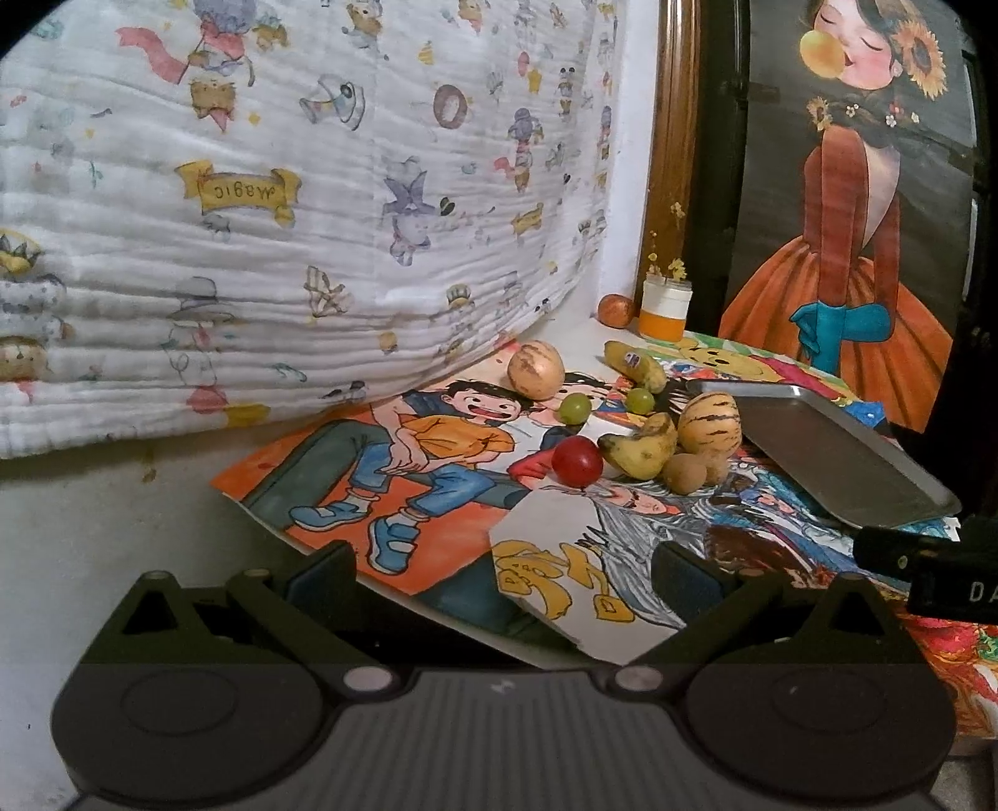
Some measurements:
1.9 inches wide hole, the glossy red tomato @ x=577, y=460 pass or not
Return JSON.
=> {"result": true}
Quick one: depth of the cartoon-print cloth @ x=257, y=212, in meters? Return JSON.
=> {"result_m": 0.184}
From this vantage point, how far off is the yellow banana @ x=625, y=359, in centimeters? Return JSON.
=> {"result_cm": 51.2}
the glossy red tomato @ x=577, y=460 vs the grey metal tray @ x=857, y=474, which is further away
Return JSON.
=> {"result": "grey metal tray"}
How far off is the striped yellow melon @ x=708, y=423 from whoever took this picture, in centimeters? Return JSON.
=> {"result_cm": 31.1}
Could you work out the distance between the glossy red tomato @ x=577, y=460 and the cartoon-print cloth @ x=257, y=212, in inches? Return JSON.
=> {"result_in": 8.8}
